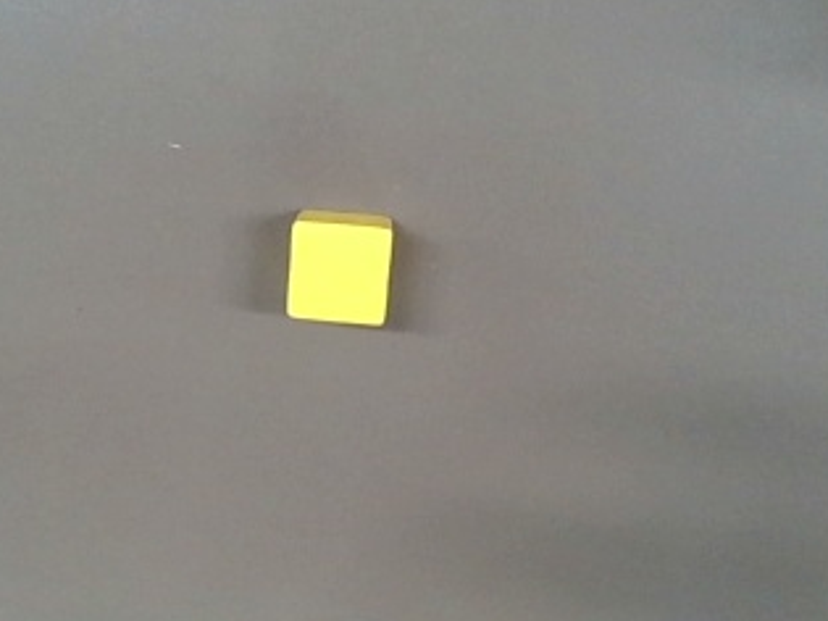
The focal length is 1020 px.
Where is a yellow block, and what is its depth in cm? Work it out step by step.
Position in the image: (343, 251)
Edge pixels: (335, 323), (344, 213)
Apparent span = √((344 − 335)² + (323 − 213)²) = 110 px
True span ≈ 5.5 cm
Distance from the camera = focal length × true span ÷ apparent span = 1020 × 5.5 ÷ 110 = 51.0 cm
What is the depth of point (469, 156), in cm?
53.9
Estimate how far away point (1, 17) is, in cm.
54.5
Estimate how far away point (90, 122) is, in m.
0.554
